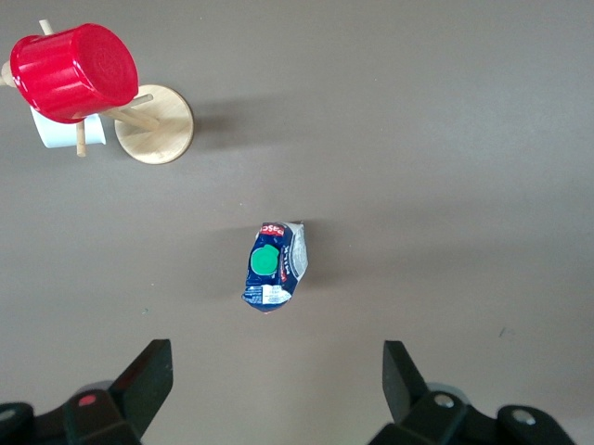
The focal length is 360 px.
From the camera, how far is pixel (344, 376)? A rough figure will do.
64 centimetres.

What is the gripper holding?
Nothing

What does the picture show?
Two black gripper fingers are over a plain grey surface with a small blue package in the middle and a wooden stand holding a red cup and a pale cup at the upper left.

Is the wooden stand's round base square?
No, the base is round.

